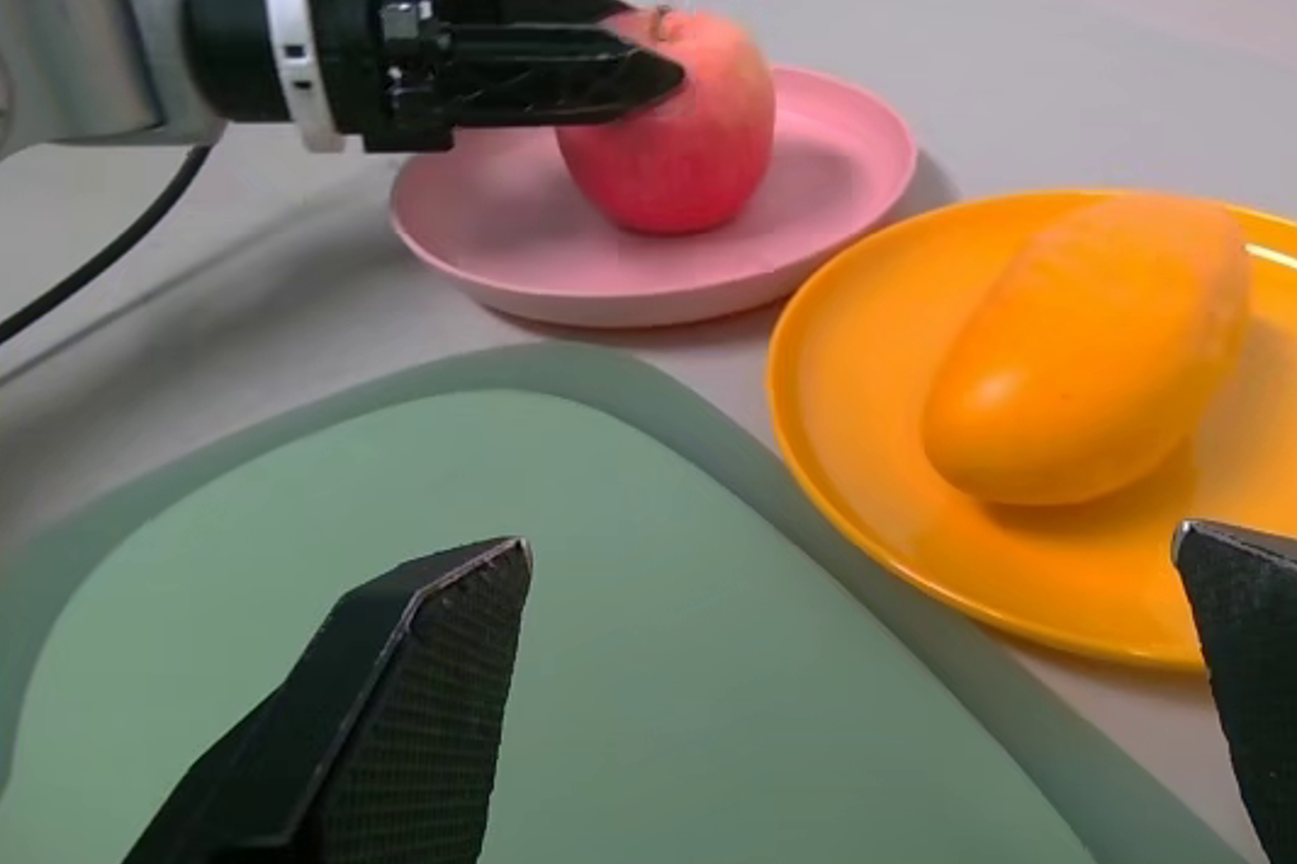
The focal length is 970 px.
(1) From where the camera sits, is the mango farther or closer than the apple?
Solution: Closer.
(2) Is the mango thinner than 14 centimetres across? Yes or no?
Solution: Yes.
(3) The apple won't move. To reach it, does the mango go up or down in the image?
Solution: Up.
(4) If the apple stays put, which way does the mango go to reach it, right or left?
Solution: Left.
